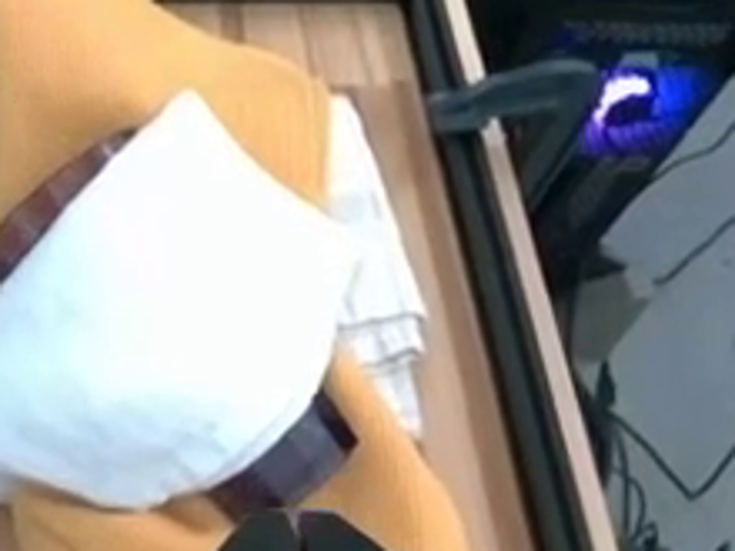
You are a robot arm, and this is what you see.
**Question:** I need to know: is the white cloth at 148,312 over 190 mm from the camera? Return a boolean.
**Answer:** True

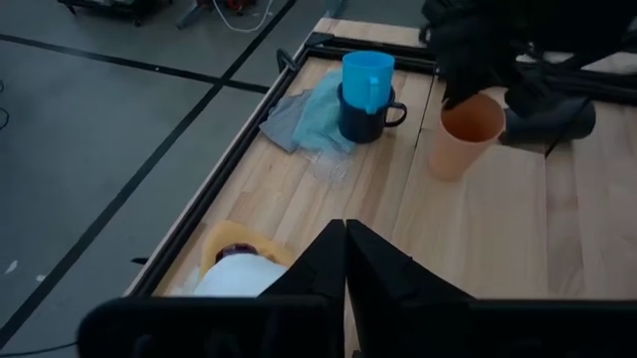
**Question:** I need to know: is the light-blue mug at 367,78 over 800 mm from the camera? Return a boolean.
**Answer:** False

